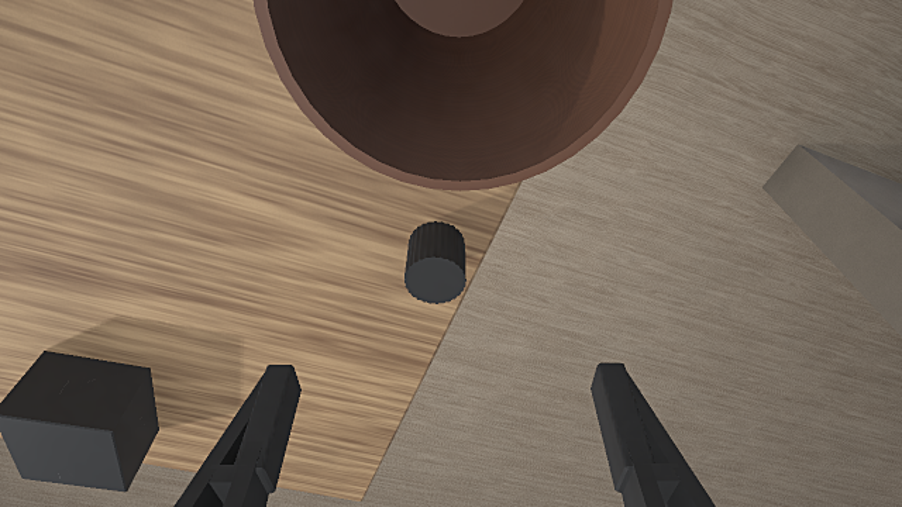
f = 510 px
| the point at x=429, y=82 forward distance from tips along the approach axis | 9.2 centimeters |
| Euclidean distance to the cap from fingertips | 11.4 centimeters |
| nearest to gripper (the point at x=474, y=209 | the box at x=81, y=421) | The point at x=474, y=209 |
